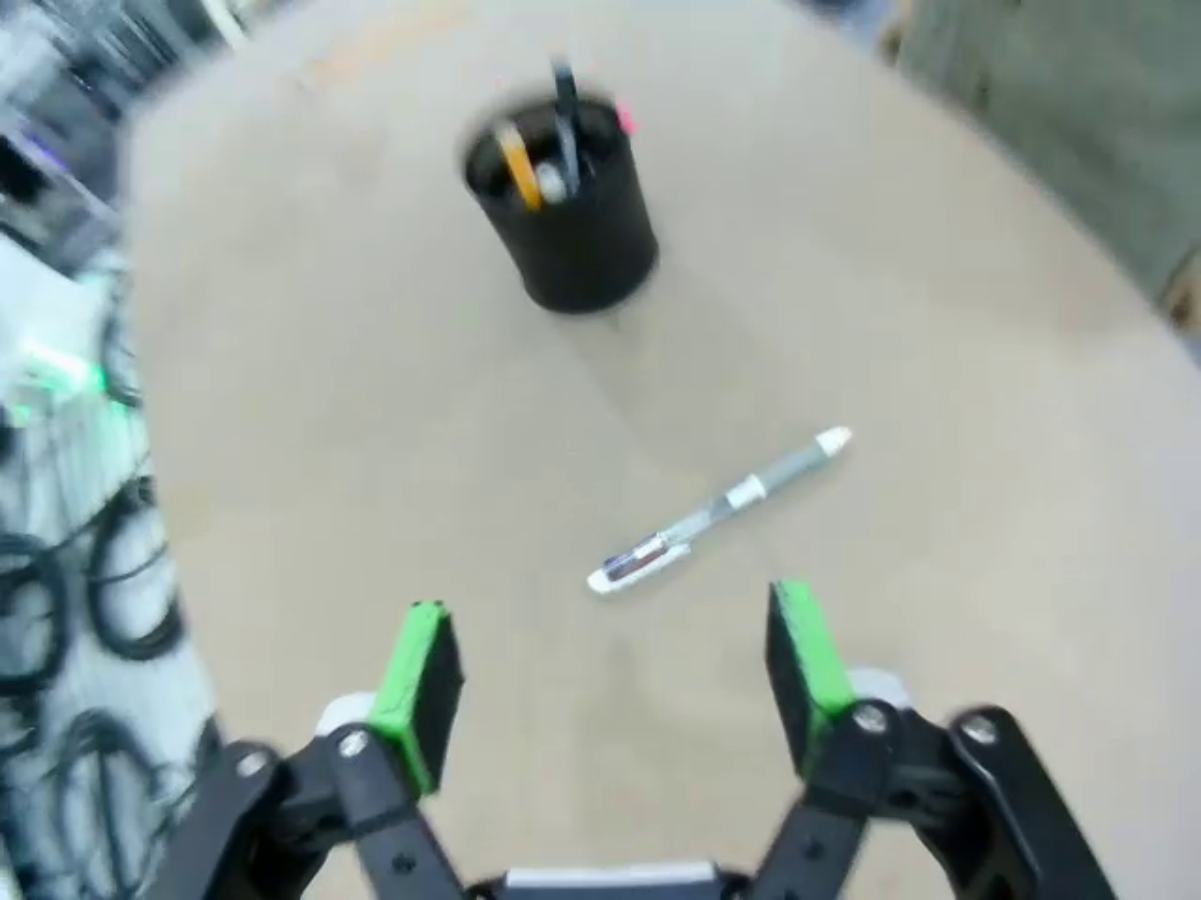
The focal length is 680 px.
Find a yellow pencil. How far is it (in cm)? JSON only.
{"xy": [511, 141], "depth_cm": 26.9}
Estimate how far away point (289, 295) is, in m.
0.43
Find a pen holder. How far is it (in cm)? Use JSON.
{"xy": [586, 248], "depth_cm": 31.7}
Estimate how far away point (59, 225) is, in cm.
204.6
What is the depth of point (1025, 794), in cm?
7.3
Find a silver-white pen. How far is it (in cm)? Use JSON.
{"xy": [657, 552], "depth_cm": 31.4}
